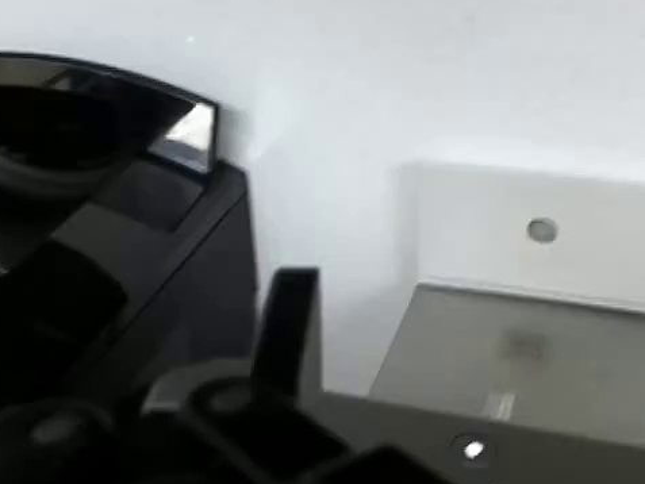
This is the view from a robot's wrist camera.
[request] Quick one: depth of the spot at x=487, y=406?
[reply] ~0.630 m.
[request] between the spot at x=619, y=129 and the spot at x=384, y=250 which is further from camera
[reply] The spot at x=384, y=250.
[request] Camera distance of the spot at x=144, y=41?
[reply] ~0.713 m.
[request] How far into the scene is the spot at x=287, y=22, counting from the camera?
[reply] ~0.671 m.
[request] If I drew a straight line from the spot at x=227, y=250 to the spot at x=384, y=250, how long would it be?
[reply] ~0.116 m.
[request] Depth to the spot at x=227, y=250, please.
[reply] ~0.728 m.
